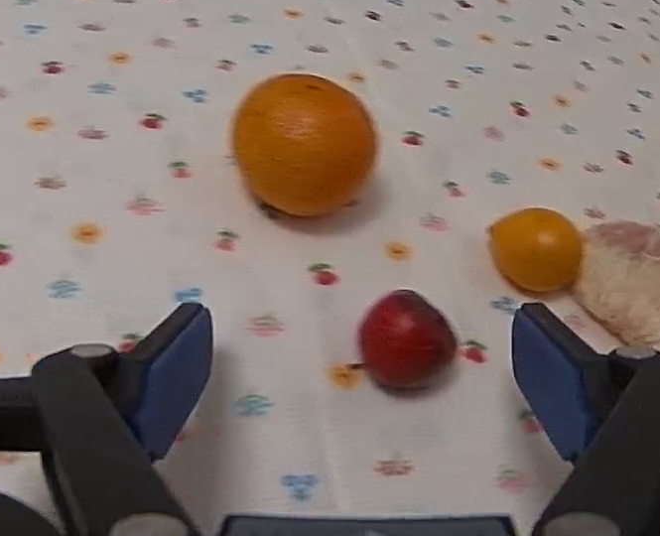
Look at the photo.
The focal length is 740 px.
Operator: From this vantage point, how far off is point x=374, y=339 in inches? Reply in plain English.
Robot: I'd estimate 6.8 inches.
Operator: quick q: point x=20, y=395 under 7 inches from the cam? True or false?
Robot: True
Operator: Depth estimate for point x=594, y=264, please. Report lengths in inches. Reply in plain English.
Robot: Roughly 8.2 inches.
Operator: I'm checking: point x=408, y=195 further than 20 inches from the camera? True or false?
Robot: False
Operator: Distance from point x=20, y=395 to point x=164, y=261 in inches? Reply in plain English.
Robot: Around 3.9 inches.
Operator: What's the length of the vector from point x=594, y=264 to point x=374, y=339 in inches? Reply in plain English.
Robot: Somewhere around 3.0 inches.
Operator: At what distance from the camera does point x=355, y=249 appear in inches? Reply in plain English.
Robot: The camera is 8.4 inches from point x=355, y=249.
Operator: Depth check: is point x=164, y=261 in front of point x=309, y=61 from the camera's point of view? True or false?
Robot: True
